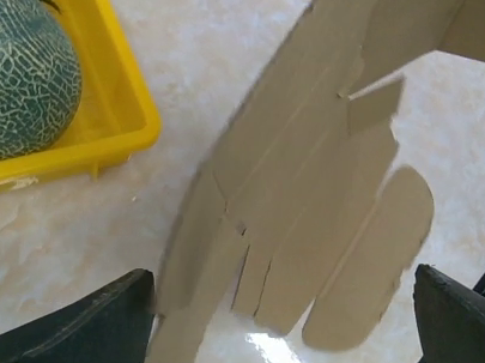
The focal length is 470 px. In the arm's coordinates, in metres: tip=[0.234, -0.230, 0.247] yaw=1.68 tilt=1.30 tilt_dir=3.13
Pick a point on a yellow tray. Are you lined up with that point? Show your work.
Yellow tray: at (114, 125)
Going straight down, the gripper lands at: (165, 359)
Gap right in the image: about -0.062 m
Gap up in the image: about 0.183 m
Image right, in the arm's axes = (cos(yaw), sin(yaw)) = (cos(1.68), sin(1.68)) = (-0.109, 0.994)
Image up, in the arm's axes = (-sin(yaw), cos(yaw)) = (-0.994, -0.109)
Move = gap right * image right + gap up * image up = -0.062 * (-0.109, 0.994) + 0.183 * (-0.994, -0.109) = (-0.175, -0.082) m
Target = tip + move = (0.234, -0.230) + (-0.175, -0.082) = (0.059, -0.312) m
Distance to move = sqrt((-0.175)^2 + (-0.082)^2) = 0.193 m
Lined up (within 0.02 m)? 0.193 >= 0.02, so no
